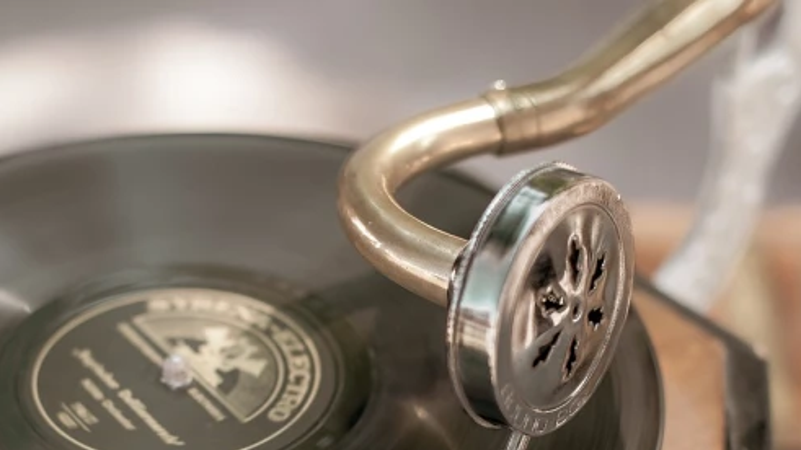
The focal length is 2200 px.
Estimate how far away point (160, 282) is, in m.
0.60
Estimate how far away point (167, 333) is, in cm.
58.8
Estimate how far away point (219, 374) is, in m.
0.57
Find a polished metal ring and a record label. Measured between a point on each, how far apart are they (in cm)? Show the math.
Polished metal ring: at (540, 300), depth ≈ 47.9 cm
Record label: at (183, 379), depth ≈ 56.8 cm
Gap across the image ≈ 7.9 cm
Depth gap = 56.8 − 47.9 = 8.9 cm
Distance = √(gap across the image² + depth gap²) = √(7.9² + 8.9²) = 11.9 cm
